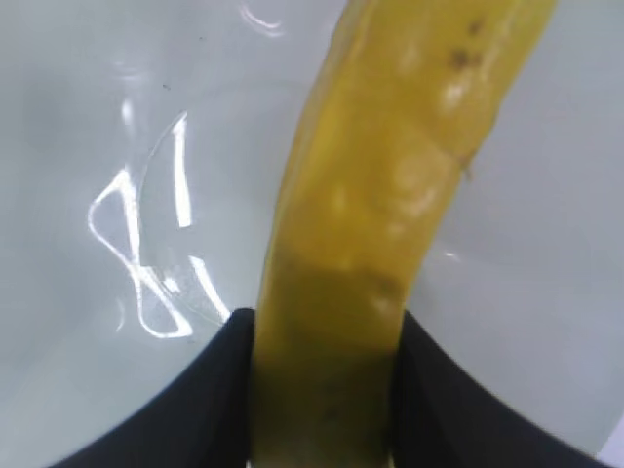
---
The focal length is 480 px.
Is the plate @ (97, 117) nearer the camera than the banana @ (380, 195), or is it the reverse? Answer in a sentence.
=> I'd say the banana.
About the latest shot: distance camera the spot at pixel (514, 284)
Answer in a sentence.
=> That's 179 mm.
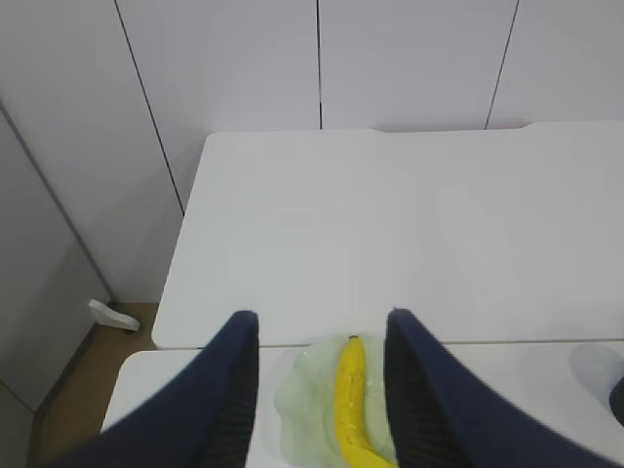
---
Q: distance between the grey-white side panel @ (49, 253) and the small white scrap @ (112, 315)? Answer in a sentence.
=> That's roughly 335 mm.
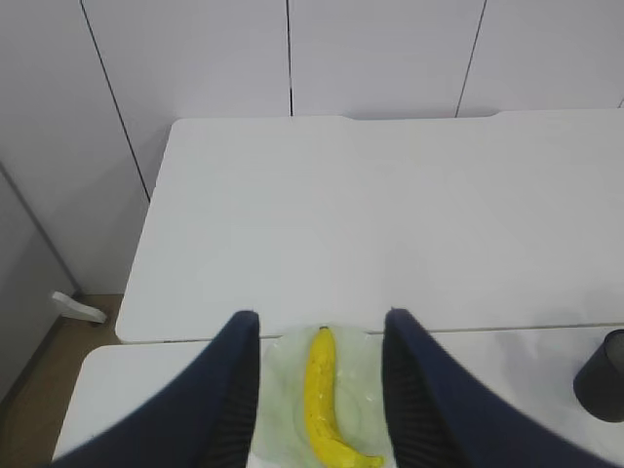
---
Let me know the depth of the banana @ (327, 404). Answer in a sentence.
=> I'd estimate 632 mm.
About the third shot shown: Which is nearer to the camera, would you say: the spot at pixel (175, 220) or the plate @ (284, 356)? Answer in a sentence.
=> The nearer one is the plate @ (284, 356).
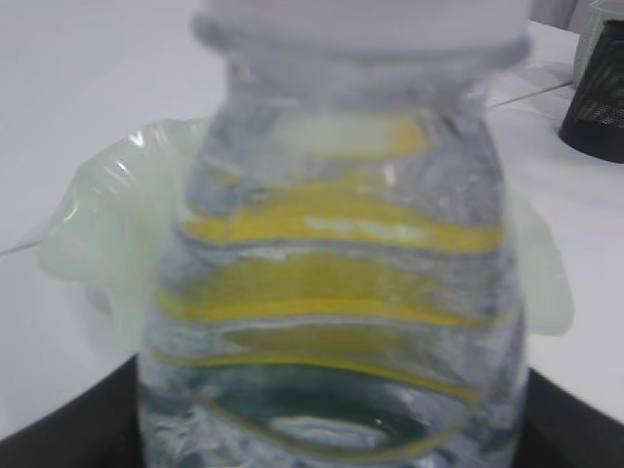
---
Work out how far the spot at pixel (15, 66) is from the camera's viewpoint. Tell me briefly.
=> About 438 mm.
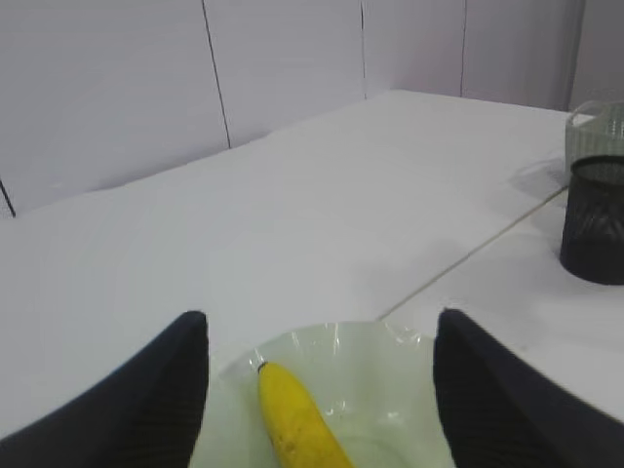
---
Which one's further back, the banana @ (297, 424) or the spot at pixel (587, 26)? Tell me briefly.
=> the spot at pixel (587, 26)
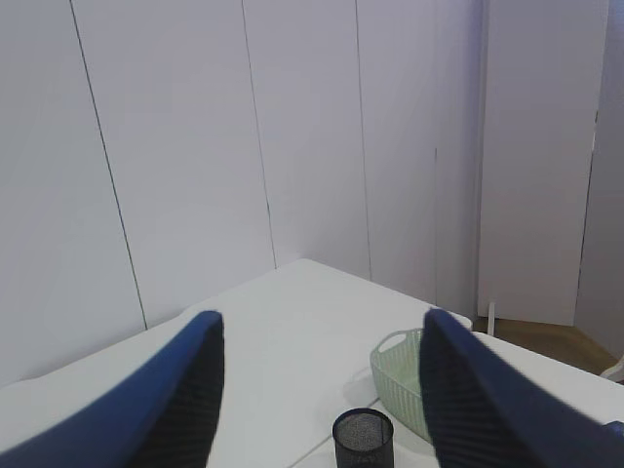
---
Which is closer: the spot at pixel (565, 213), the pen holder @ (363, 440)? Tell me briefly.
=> The pen holder @ (363, 440), it seems.
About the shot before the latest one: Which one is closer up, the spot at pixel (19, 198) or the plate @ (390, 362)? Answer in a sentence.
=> The closer one is the plate @ (390, 362).
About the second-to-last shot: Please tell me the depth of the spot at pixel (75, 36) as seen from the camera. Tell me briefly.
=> About 763 mm from the camera.
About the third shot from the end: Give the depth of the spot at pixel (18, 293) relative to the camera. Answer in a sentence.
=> It's about 217 mm away.
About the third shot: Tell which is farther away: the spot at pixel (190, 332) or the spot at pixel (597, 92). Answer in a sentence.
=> That's the spot at pixel (597, 92).
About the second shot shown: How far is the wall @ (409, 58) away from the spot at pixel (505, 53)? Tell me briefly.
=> About 200 mm.
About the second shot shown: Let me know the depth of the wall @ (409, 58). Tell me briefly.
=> 1040 mm.
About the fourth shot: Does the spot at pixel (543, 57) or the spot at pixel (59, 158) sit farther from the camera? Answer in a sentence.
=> The spot at pixel (543, 57) is deeper.
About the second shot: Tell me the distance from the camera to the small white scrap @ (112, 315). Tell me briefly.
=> Close to 1617 mm.
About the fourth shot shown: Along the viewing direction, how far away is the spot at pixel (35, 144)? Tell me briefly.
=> Somewhere near 330 mm.
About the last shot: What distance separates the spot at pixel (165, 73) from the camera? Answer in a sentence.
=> The spot at pixel (165, 73) sits about 1091 mm away.
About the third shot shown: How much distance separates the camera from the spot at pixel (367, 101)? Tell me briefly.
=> About 1129 mm.
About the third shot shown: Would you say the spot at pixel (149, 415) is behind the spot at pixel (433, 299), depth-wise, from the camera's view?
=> no
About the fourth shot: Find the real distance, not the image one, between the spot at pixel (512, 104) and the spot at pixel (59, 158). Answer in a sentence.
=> They're about 446 mm apart.
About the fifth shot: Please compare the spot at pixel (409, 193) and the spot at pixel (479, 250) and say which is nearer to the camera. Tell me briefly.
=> The spot at pixel (479, 250), it seems.
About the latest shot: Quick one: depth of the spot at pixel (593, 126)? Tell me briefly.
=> Roughly 1745 mm from the viewpoint.
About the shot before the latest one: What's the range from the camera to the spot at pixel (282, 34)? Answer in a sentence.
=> The camera is 997 mm from the spot at pixel (282, 34).
